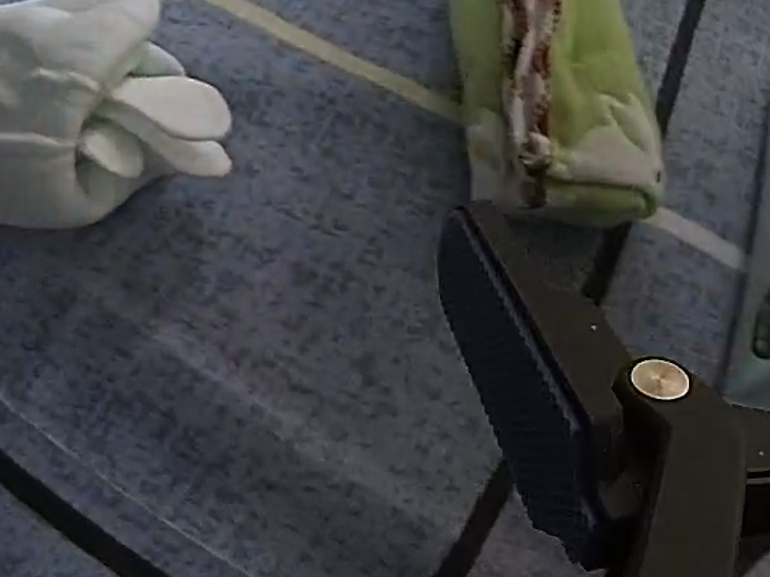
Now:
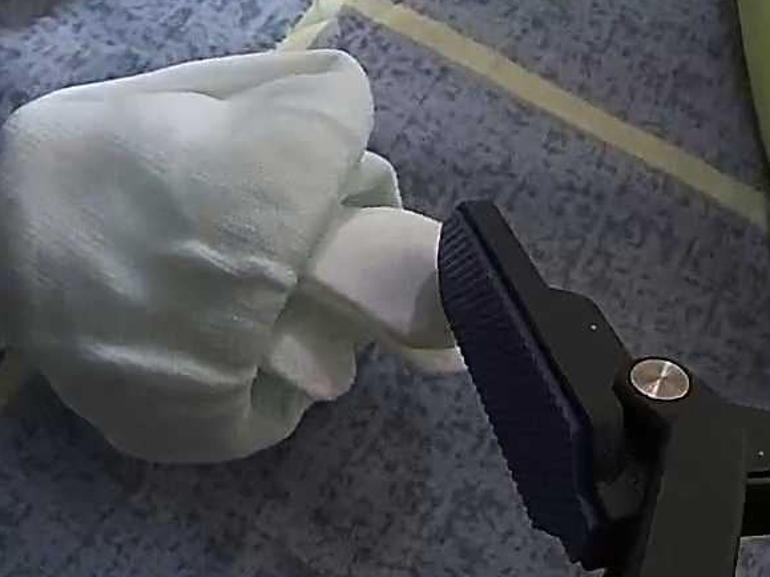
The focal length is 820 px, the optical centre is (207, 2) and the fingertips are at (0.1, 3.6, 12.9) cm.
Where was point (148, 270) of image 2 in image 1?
[19, 85]
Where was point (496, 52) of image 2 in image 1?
[270, 12]
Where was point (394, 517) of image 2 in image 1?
[177, 288]
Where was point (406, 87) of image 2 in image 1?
[204, 31]
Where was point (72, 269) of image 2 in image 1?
out of view
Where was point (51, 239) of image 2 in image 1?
out of view
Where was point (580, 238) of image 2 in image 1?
[315, 124]
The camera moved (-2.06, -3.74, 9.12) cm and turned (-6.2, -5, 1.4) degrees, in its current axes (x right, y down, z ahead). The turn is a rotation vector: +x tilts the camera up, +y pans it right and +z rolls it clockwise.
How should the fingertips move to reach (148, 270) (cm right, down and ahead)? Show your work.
Match in image 1: (19, 85)
Lens distortion: small
With the camera's turn undone = (19, 85) rotated by (6.2, 5, -1.4) degrees = (95, -1)
Parallax in y = -1 - 270 = -271 px
Pixels from centre = -1 - 2 = -3 px
Depth = (focal length * move down - pixels from centre * move ahead) / parallax = (820 * (-3.74) - (-3) * 9.12) / (-271) = (-3066.8 - (-27.36)) / (-271) = -3039.44 / (-271) = 11.2 cm
Right of the camera = (x - centre x) * depth / focal length = (148 - 207) * 11.2 / 820 = -0.8 cm
Down from the camera = (y - centre y) * depth / focal length = (270 - 2) * 11.2 / 820 = 3.7 cm
From the fingertips = (right, down, depth) - fingertips = (-0.8, 3.7, 11.2) - (0.1, 3.6, 12.9) = (-0.9, 0.1, -1.7) cm
Between the fingers? yes
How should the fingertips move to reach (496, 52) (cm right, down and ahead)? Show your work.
Match in image 1: (270, 12)
Lens distortion: too large to triangulate
Estimated depth ~ 17.3 cm
Right of the camera ~ 6.4 cm
Down from the camera ~ 1.1 cm
From the fingertips = (right, down, depth) - fingertips = (6.4, 1.1, 17.3) - (0.1, 3.6, 12.9) = (6.3, -2.5, 4.4) cm
Between the fingers? no
